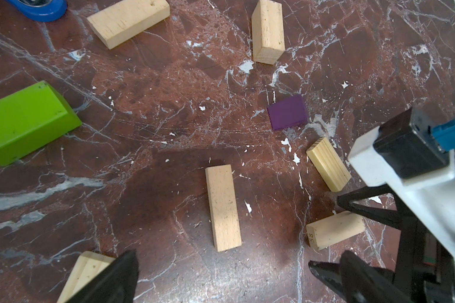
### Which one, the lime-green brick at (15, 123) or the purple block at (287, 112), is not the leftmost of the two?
the purple block

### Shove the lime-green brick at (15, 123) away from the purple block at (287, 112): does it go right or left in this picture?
left

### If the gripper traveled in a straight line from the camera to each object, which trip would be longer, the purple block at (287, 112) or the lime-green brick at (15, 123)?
the purple block

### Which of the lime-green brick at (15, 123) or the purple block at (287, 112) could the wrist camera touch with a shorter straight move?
the lime-green brick

